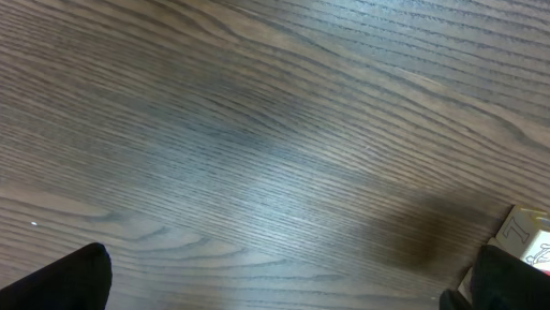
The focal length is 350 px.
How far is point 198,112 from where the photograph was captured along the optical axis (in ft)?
0.727

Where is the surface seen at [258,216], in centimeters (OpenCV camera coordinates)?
(-1.1, 4.4, 25.6)

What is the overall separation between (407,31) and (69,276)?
0.644 feet

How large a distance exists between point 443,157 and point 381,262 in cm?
9.8

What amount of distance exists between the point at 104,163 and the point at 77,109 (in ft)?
0.129

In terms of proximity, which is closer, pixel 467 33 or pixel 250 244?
pixel 467 33

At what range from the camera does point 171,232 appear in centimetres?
26.5

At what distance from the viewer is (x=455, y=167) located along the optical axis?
0.235m

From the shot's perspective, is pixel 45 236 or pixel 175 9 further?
pixel 45 236

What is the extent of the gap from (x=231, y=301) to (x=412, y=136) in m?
0.198

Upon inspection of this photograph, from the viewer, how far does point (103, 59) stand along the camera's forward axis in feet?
0.682

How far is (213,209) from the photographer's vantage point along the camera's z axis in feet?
0.836

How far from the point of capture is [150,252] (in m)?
0.274

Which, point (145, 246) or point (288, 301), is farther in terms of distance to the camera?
point (288, 301)

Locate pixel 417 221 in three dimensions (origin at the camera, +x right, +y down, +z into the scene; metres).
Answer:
(0.106, 0.049, 0.256)

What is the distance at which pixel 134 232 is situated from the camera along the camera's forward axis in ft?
0.871

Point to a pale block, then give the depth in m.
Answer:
[538,239], 0.224 m

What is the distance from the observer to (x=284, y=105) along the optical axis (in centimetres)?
21.8
